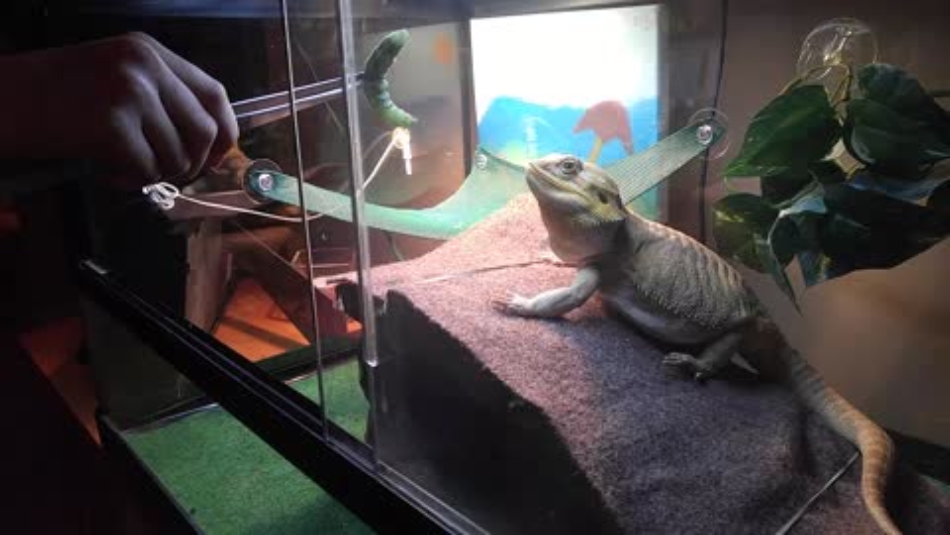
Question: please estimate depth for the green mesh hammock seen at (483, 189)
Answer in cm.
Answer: 88

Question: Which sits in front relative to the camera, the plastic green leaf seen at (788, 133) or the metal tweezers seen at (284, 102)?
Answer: plastic green leaf

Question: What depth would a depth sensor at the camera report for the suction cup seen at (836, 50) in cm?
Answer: 61

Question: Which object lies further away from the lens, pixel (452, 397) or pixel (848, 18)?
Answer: pixel (452, 397)

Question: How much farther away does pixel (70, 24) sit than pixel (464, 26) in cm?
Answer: 25

